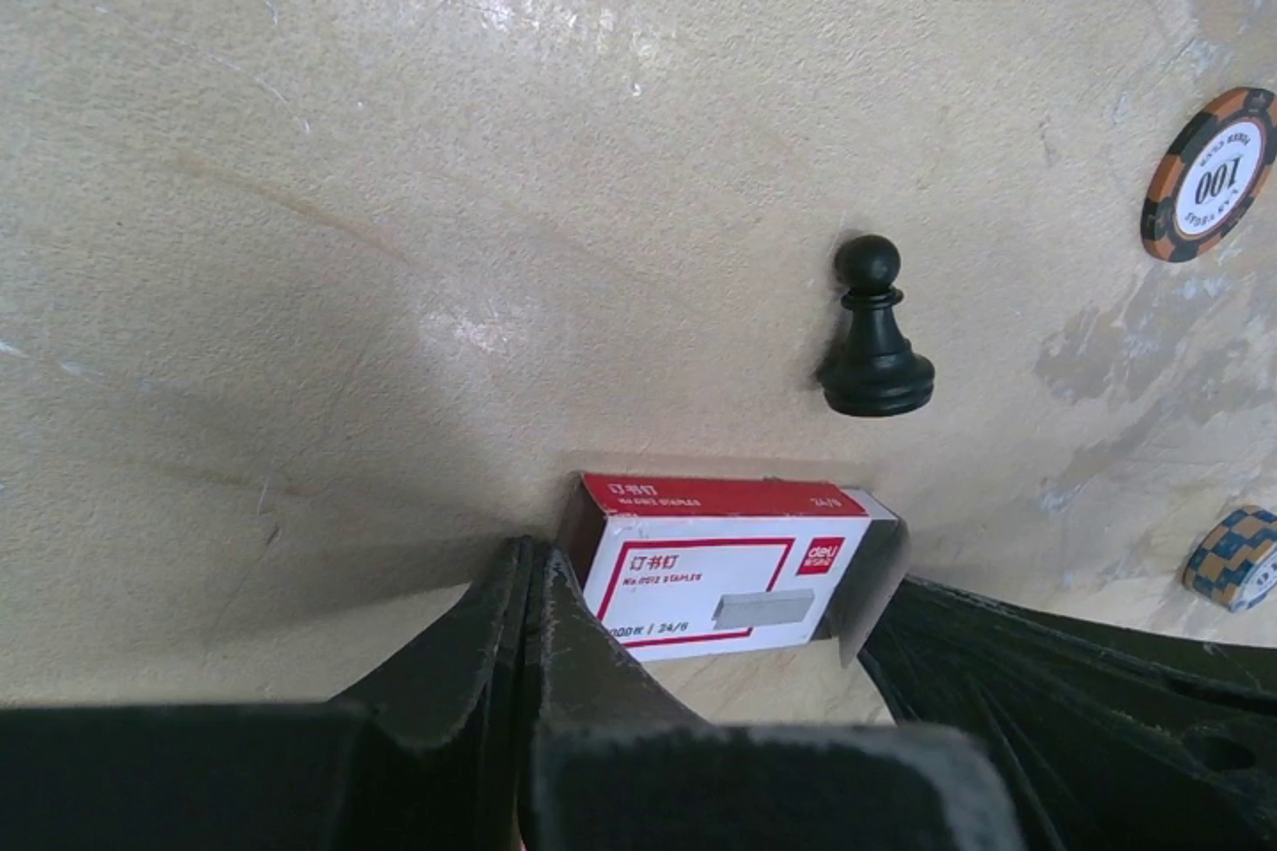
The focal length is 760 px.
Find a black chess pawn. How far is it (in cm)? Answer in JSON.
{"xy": [878, 376], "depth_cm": 14.4}
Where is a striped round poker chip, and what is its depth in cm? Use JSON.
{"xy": [1222, 151], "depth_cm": 17.4}
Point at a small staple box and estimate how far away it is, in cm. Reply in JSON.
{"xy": [710, 557], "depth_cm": 15.0}
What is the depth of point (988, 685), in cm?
16.6
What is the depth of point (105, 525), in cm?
11.4
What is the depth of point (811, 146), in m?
0.132
